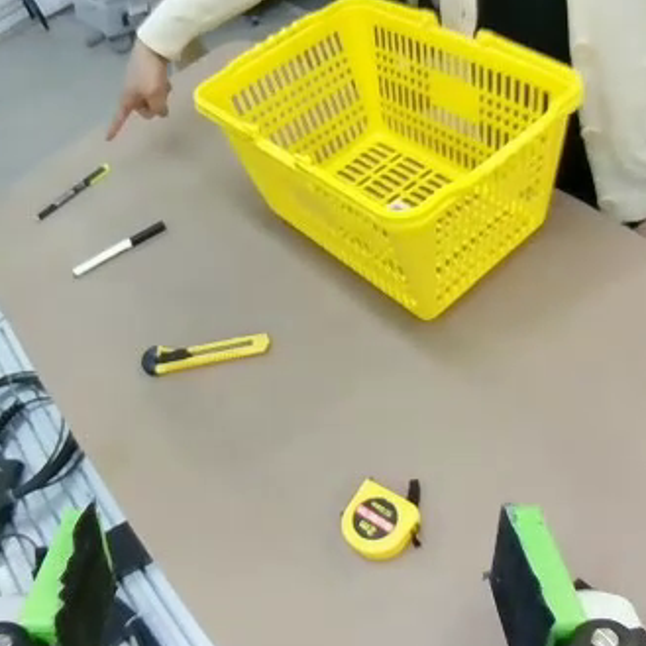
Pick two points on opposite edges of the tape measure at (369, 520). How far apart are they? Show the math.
Physical size ≈ 6.5 cm
Edges: (342, 520), (419, 520)
Size in pixels = 419 − 342 = 77 px
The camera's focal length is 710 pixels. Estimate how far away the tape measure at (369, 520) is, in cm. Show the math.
Depth = focal length × physical size / size in pixels = 710 × 6.5 / 77 = 59.9 cm
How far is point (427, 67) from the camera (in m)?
0.777
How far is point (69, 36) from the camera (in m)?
3.618
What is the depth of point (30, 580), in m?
0.787
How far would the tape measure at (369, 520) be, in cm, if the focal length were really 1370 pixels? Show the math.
Depth = focal length × physical size / size in pixels = 1370 × 6.5 / 77 = 115.6 cm
